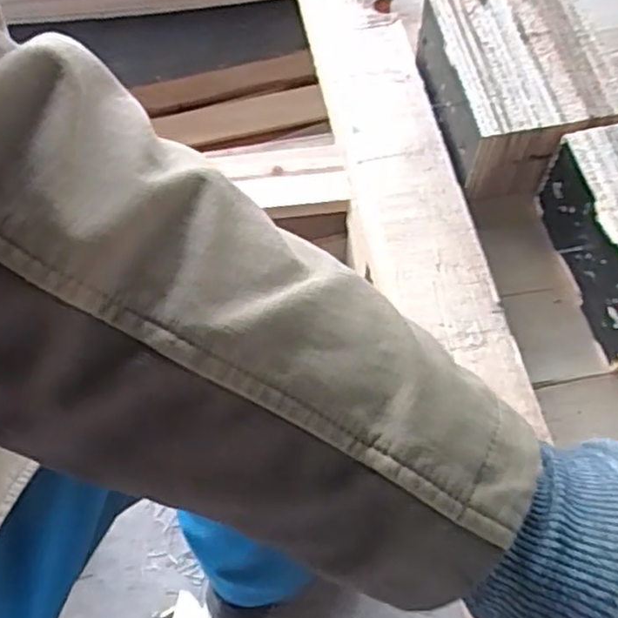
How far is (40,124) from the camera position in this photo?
19.5 cm

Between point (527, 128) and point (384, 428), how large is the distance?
24.0cm

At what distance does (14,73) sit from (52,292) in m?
0.06

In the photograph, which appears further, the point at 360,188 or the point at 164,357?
the point at 360,188

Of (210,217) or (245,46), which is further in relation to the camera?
(245,46)

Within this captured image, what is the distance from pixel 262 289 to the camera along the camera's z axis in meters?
0.21

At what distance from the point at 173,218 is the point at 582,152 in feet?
0.84

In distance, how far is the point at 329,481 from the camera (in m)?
0.21

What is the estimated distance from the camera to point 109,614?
854 mm

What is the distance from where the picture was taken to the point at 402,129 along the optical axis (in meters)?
0.44

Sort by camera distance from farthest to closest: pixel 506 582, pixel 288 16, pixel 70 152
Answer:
1. pixel 288 16
2. pixel 506 582
3. pixel 70 152

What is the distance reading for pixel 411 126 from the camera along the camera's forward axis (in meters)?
0.44

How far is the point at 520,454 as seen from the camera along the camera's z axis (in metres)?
0.23

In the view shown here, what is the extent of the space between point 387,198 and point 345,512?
241mm

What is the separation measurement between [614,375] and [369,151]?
19.5 centimetres

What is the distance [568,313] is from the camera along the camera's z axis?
1.308ft

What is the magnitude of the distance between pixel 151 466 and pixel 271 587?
59.8 cm

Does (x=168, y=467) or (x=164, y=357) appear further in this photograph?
(x=168, y=467)

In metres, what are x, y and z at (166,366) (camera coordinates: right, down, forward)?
(-0.042, 0.017, 0.199)

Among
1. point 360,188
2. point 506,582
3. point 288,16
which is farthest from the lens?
point 288,16

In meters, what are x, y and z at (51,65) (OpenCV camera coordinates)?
(-0.077, -0.072, 0.203)

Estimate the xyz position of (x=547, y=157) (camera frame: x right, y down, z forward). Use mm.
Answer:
(140, -89, 410)

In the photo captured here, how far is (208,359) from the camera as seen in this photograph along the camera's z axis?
20.0 cm
